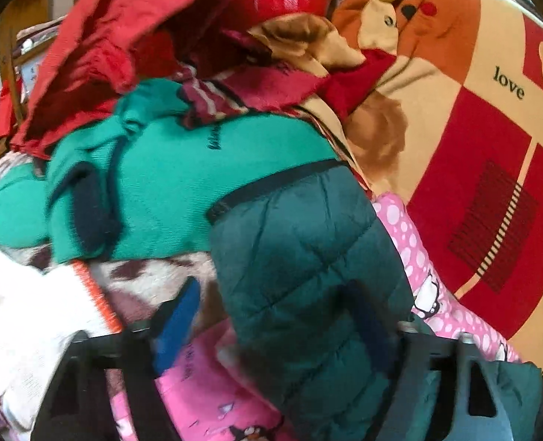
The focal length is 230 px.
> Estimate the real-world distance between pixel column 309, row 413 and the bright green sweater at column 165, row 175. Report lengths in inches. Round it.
7 inches
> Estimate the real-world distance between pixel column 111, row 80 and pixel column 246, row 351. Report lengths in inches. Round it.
7 inches
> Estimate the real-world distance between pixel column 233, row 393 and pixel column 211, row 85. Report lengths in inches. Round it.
10 inches
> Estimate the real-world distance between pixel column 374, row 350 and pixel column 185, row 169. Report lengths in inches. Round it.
6 inches
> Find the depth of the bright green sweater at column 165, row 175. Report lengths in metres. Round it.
0.14 metres
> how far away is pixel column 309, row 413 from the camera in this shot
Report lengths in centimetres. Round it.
10 centimetres
